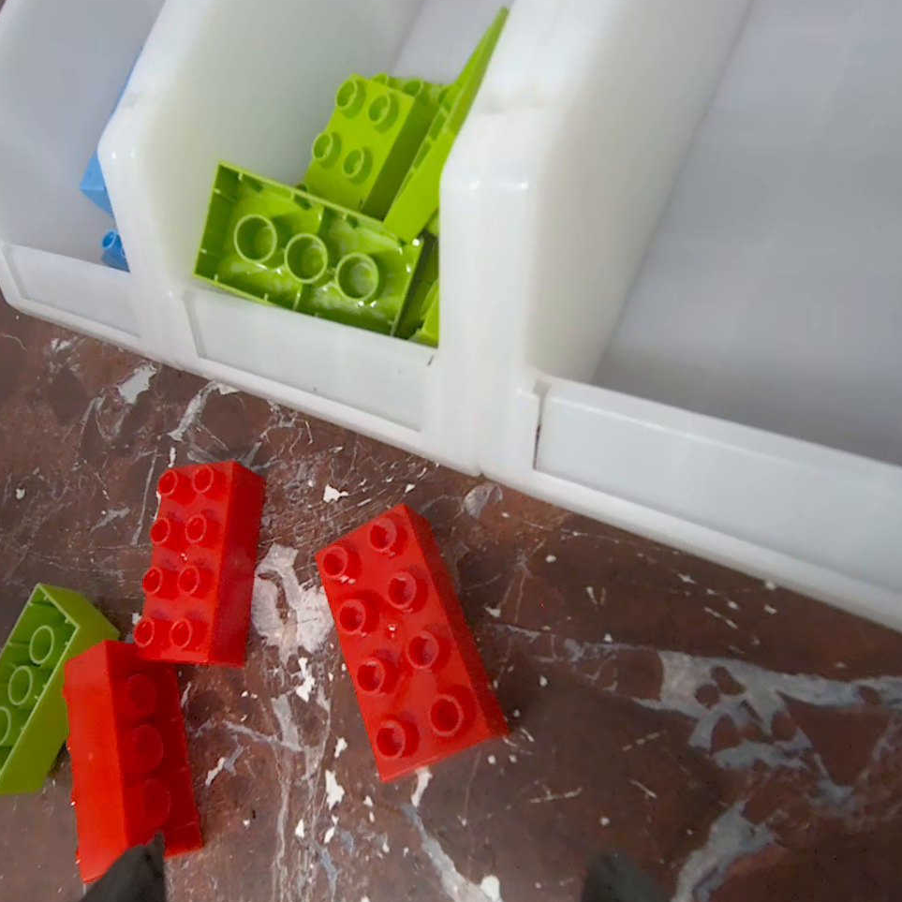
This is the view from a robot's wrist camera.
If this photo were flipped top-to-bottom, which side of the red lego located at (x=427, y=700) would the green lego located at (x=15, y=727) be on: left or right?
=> left
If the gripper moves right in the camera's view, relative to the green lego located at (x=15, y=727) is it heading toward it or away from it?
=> away from it
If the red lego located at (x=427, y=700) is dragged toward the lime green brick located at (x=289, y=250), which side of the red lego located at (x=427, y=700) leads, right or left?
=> left
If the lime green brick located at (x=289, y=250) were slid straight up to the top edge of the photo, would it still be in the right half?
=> no
